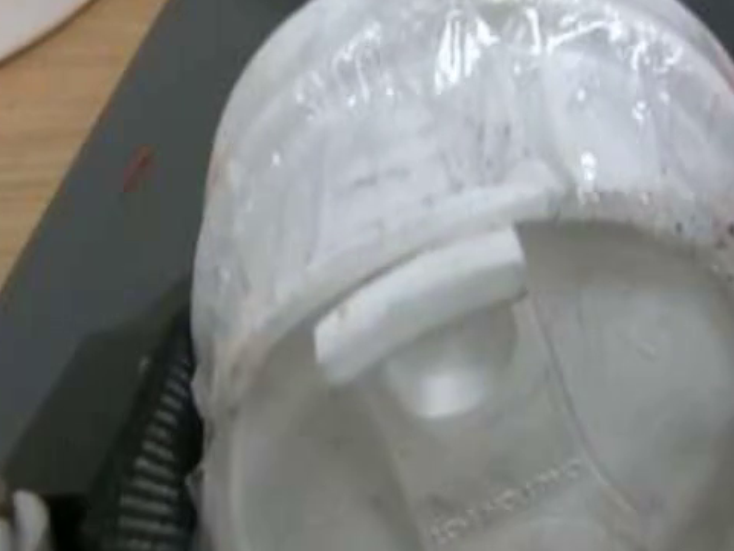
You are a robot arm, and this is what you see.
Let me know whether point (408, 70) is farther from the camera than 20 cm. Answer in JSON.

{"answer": false}

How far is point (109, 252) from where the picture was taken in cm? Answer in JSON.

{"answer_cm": 19.9}

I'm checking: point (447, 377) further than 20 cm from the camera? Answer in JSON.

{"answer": false}

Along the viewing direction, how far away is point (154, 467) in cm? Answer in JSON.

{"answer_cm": 10.4}

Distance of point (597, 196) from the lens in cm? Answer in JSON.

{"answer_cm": 8.4}

